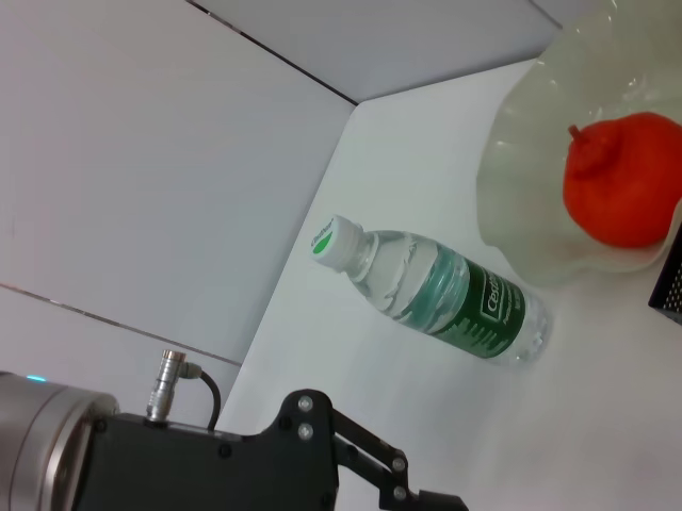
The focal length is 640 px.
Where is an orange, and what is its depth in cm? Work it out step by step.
Location: (621, 183)
Endpoints: (622, 117), (622, 247)
Span in pixels = 247 - 117 = 130 px
Real span ≈ 7.8 cm
Depth = focal length · real span / span in pixels = 640 · 7.8 / 130 = 38.4 cm
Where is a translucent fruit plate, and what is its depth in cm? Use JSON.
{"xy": [522, 203], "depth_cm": 47.9}
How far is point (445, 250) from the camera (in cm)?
42.2
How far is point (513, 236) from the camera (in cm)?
45.8
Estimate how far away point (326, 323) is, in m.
0.73
